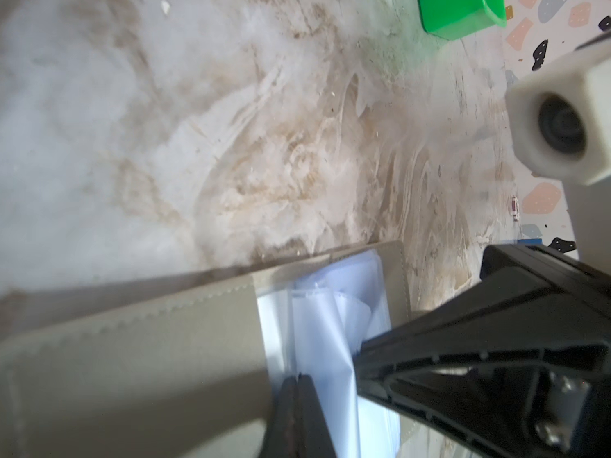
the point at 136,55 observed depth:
7.3 cm
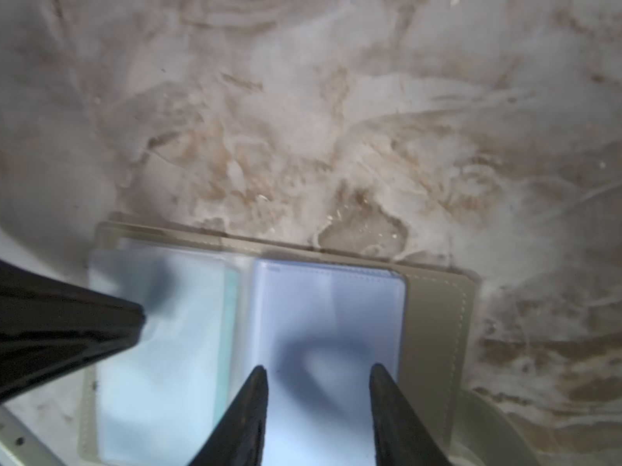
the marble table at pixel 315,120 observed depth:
10.5 cm
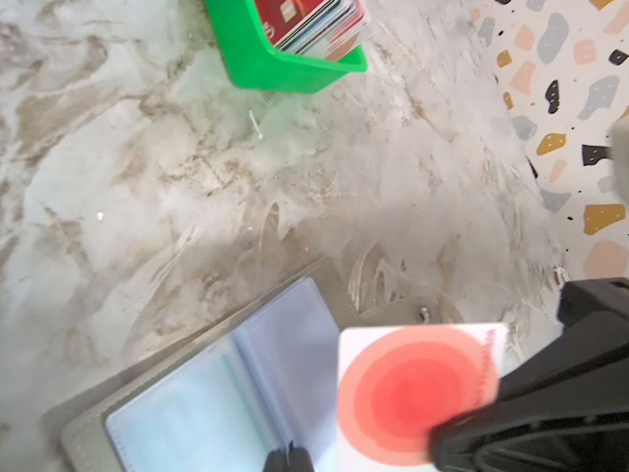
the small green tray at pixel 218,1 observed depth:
22.4 cm
